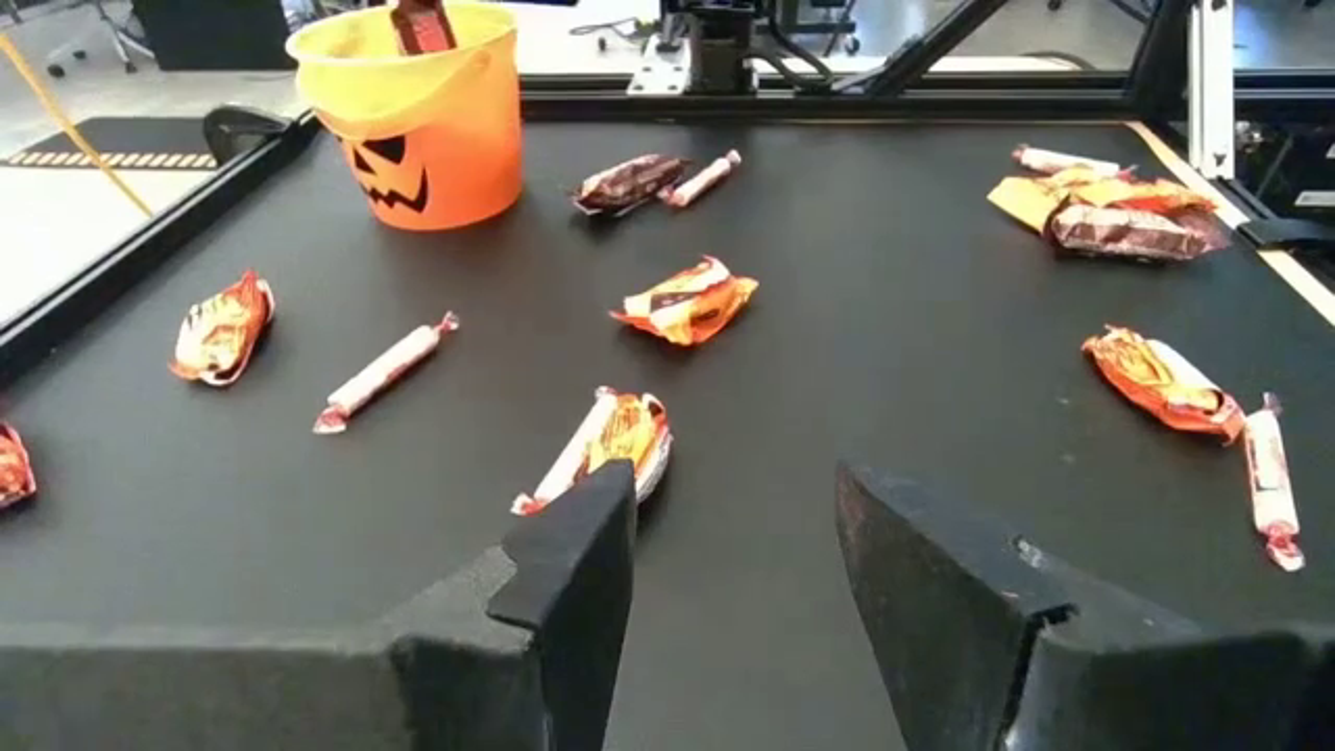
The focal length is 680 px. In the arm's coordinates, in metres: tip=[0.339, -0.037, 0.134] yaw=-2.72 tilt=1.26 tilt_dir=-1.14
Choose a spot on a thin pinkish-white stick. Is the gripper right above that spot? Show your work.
Thin pinkish-white stick: at (391, 370)
Going straight down, the gripper lands: below the picture
Offset right in the picture ≈ -0.158 m
Offset up in the picture ≈ 0.198 m
Picture right, in the arm's axes = (cos(yaw), sin(yaw)) = (cos(-2.72), sin(-2.72)) = (-0.912, -0.409)
Picture up, in the arm's axes = (-sin(yaw), cos(yaw)) = (0.409, -0.912)
Move = offset right × picture right + offset up × picture up = -0.158 × (-0.912, -0.409) + 0.198 × (0.409, -0.912) = (0.225, -0.116) m
Target = tip + move = (0.339, -0.037) + (0.225, -0.116) = (0.564, -0.153) m
Length of the move = √(0.225² + (-0.116)²) = 0.253 m
Lined up (within 0.02 m)? 0.253 ≥ 0.02, so no
